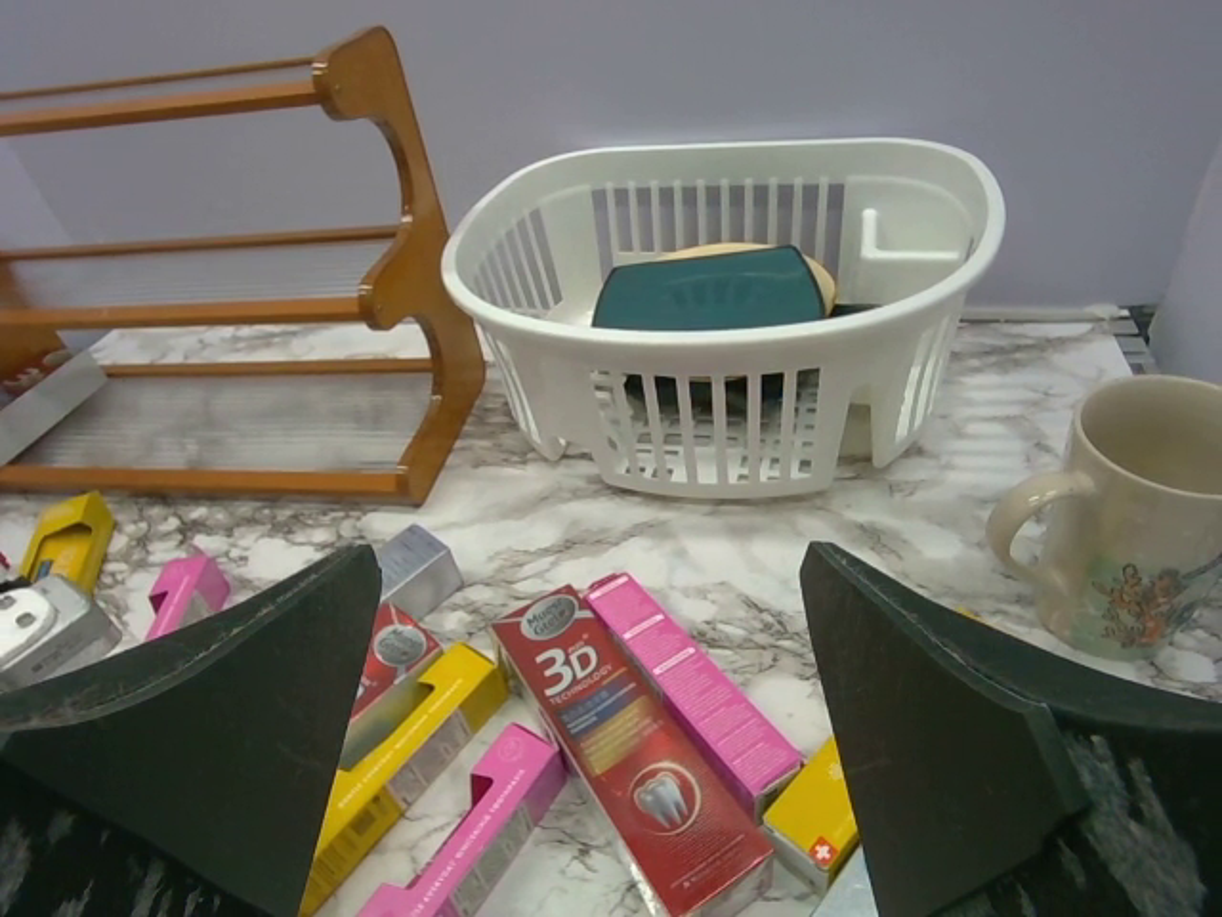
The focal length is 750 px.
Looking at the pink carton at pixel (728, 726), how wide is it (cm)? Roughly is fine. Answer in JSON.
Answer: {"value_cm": 3}
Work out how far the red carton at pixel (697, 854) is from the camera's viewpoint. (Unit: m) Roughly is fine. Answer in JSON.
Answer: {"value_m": 0.33}
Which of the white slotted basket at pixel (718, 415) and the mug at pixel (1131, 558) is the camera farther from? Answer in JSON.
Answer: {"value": "white slotted basket"}
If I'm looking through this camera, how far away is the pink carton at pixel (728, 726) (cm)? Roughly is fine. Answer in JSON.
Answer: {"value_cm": 38}
